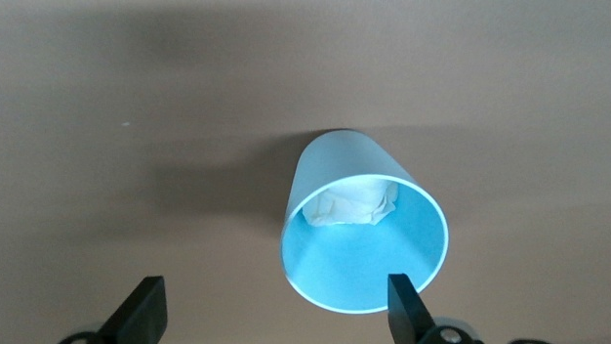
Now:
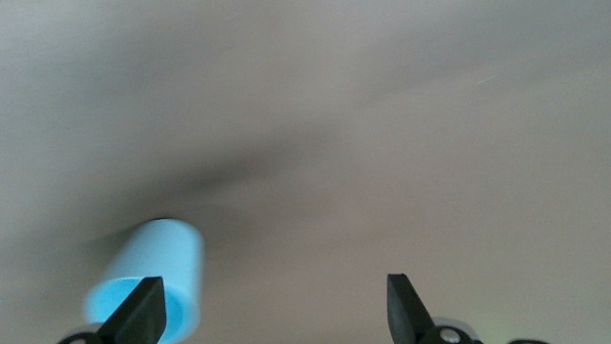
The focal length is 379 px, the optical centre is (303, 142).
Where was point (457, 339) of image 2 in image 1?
on the gripper
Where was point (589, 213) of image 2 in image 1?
[277, 328]
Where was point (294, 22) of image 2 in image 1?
out of view
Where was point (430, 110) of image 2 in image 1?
[53, 143]
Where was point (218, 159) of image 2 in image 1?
out of view
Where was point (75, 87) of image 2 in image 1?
out of view
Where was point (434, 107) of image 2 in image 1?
[58, 141]
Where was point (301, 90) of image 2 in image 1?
out of view
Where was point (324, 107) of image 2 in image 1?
out of view
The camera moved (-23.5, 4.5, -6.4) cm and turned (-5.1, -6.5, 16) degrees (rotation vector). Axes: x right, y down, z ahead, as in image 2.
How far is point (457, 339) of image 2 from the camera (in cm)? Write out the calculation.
Match in image 1: it moves with the camera, so can't triangulate
Depth by eye ≈ 10.1 cm
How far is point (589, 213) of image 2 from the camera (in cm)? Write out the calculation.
Match in image 1: (277, 328)
Lens distortion: small
Corrected for the turn = (277, 328) rotated by (5.1, 6.5, -16) degrees = (366, 283)
Disparity in x = 366 − 589 = -223 px
Pixels from centre = 366 − 303 = 63 px
Depth = (focal length × move right − pixels from centre × move ahead) ÷ disparity = (379 × (-23.5) − 63 × (-6.4)) ÷ (-223) = (-8906.5 − (-403.2)) ÷ (-223) = -8503.3 ÷ (-223) = 38.1 cm
